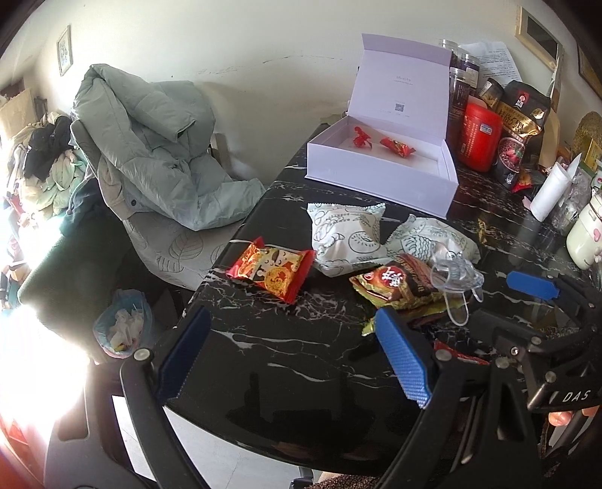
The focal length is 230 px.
If I'm looking through this camera, how far away is point (383, 249)? Reply in plain English.
Close to 7.6 inches.
please estimate depth for point (181, 149)
Reply in plain English.
Around 26.3 inches.
In this picture, how far from the camera is point (399, 312)? Reply in plain English.
About 5.7 inches from the camera.
How far is point (310, 318) from me, looking through this camera? Reply in plain English.
Point (310, 318) sits about 7.5 inches away.
Say which is more distant from the camera: point (218, 374) or point (157, 254). Reply in plain English.
Point (157, 254) is further.
Tell me how far it is between point (157, 254) and point (132, 346). Reply in plain English.
Estimated: 14.9 inches.
Point (181, 149) and point (399, 312): distance? Reply in plain English.
Best guess: 30.7 inches.
